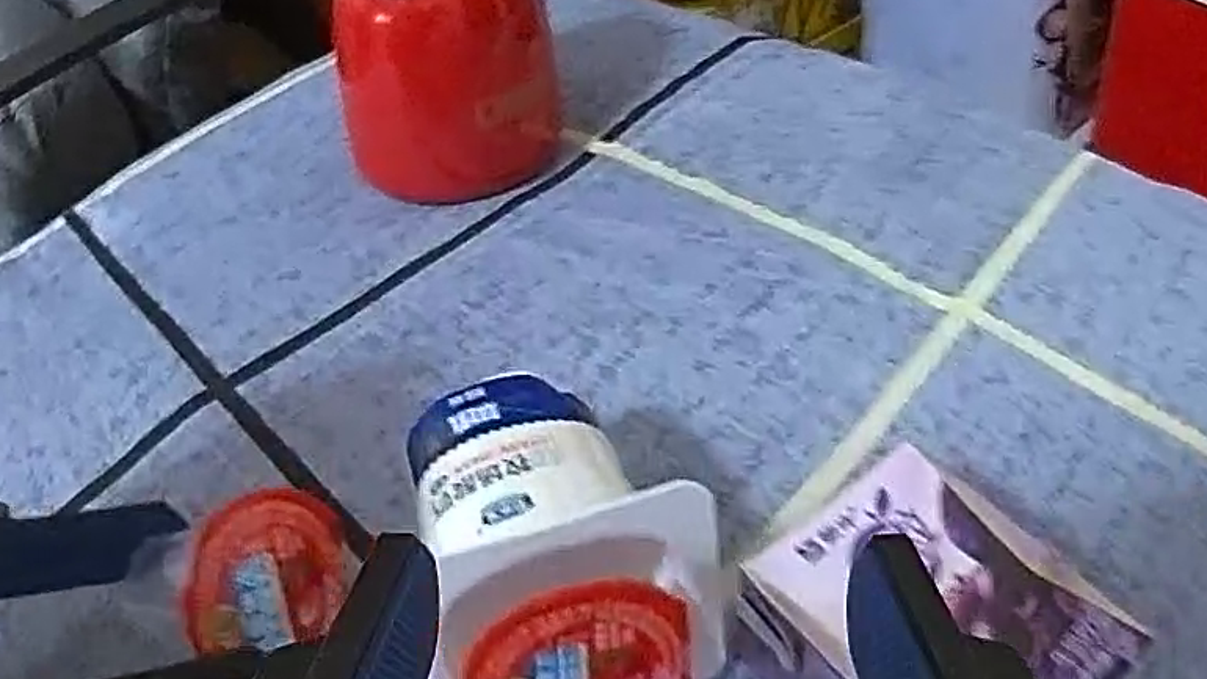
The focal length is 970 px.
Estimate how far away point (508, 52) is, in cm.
32.2
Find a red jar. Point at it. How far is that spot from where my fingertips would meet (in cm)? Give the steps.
Where the fingertips would meet: at (642, 585), depth ≈ 12.9 cm
Red jar: at (438, 18), depth ≈ 30.6 cm
Ahead = object depth - fingertip depth = 30.6 - 12.9 = 17.7 cm
Right of the fingertips ≈ -6.6 cm
Down from the fingertips ≈ -13.7 cm
Straight-line distance = sqrt(ahead^2 + right^2 + down^2) = sqrt(17.7^2 + (-6.6)^2 + (-13.7)^2) = 23.3 cm
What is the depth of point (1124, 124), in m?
0.621
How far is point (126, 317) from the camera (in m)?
0.305
